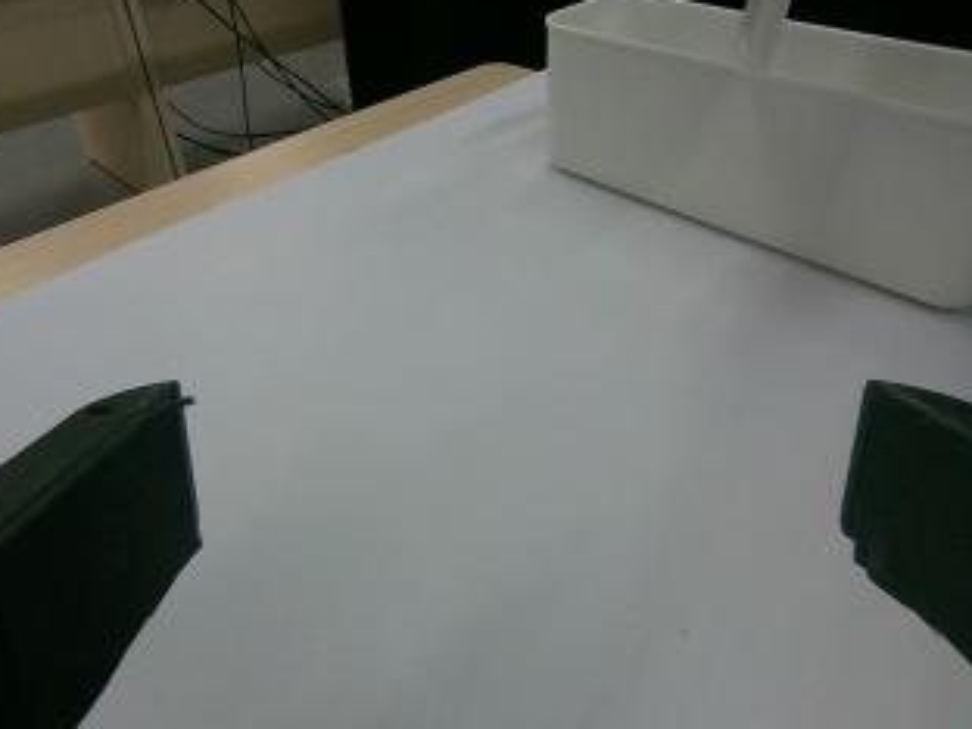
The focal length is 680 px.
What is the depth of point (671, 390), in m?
0.301
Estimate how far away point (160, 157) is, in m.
1.667
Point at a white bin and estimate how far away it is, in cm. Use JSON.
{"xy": [817, 135], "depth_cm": 32.7}
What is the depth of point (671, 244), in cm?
39.2
